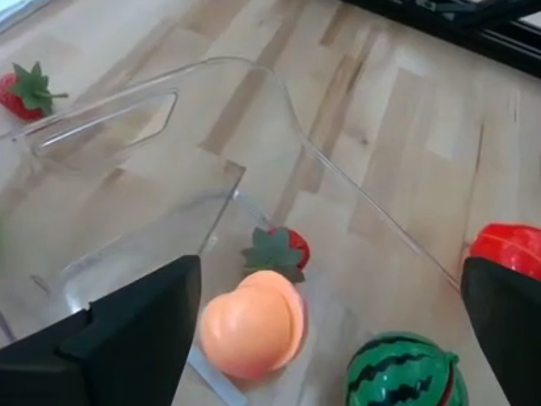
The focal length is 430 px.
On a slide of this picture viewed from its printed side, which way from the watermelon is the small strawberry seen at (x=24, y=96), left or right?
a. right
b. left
b
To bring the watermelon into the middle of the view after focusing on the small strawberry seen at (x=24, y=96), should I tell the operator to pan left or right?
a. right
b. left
a
